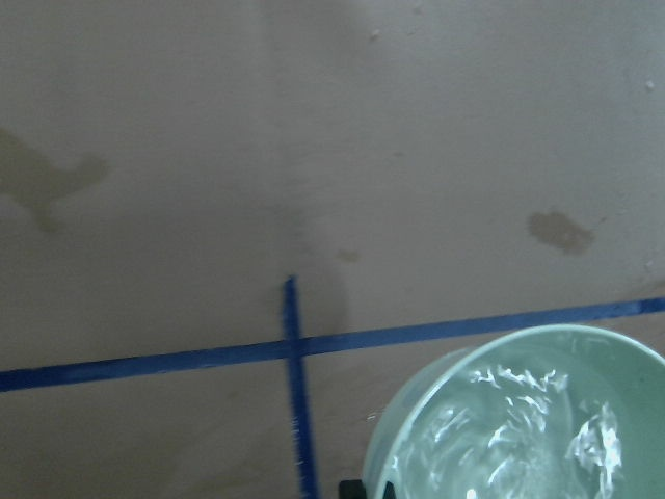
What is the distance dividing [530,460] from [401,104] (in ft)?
0.673

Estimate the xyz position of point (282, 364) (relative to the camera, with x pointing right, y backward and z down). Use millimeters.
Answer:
(-29, -272, 63)

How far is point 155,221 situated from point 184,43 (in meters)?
0.101

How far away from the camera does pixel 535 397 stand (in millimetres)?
197

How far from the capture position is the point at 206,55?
0.271 meters

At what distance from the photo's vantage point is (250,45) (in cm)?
27.7

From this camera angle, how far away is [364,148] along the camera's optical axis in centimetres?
28.9

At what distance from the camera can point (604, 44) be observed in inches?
13.10

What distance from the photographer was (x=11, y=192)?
0.246 metres

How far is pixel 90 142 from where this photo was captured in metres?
0.255

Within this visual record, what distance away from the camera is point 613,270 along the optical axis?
325 millimetres

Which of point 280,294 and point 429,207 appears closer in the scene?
point 280,294

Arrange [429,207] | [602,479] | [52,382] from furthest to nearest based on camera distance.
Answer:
[429,207], [52,382], [602,479]

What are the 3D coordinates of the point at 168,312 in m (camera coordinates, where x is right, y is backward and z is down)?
(-0.088, -0.260, 0.032)

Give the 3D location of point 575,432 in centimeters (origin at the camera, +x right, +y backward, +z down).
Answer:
(10.0, -19.9, 7.4)

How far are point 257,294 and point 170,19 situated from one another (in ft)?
0.526

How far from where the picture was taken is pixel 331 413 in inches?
10.90

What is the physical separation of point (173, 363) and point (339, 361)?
0.092 meters

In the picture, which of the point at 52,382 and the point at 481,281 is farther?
the point at 481,281

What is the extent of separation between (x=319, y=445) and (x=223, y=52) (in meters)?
0.229

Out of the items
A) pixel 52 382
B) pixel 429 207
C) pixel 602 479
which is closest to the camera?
pixel 602 479

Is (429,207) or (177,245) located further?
(429,207)

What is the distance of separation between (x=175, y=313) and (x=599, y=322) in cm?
26.8
